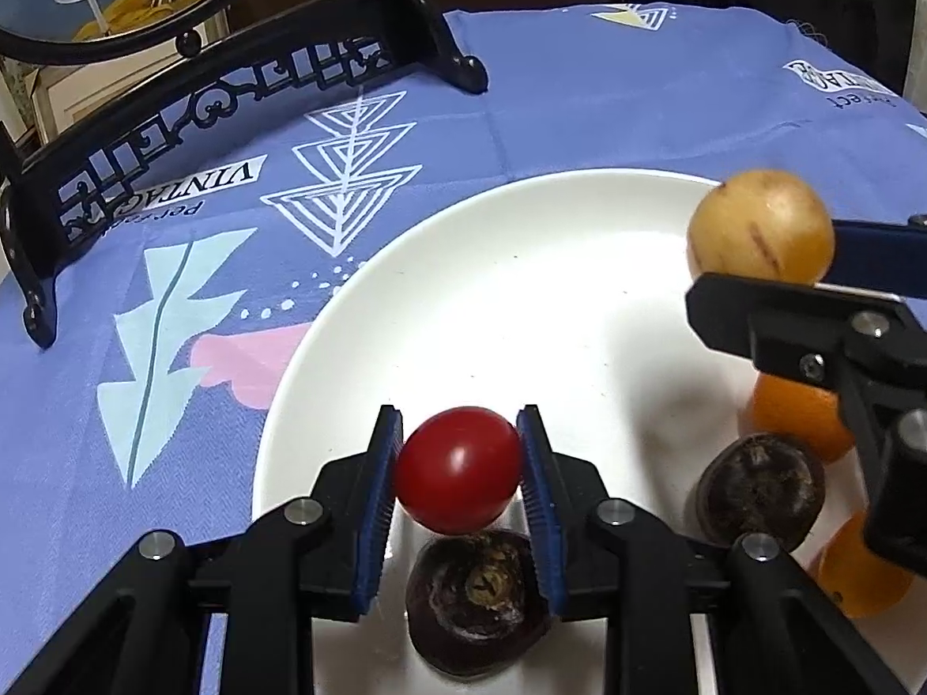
Measured across, the red tomato at <458, 468> comes to one inch.
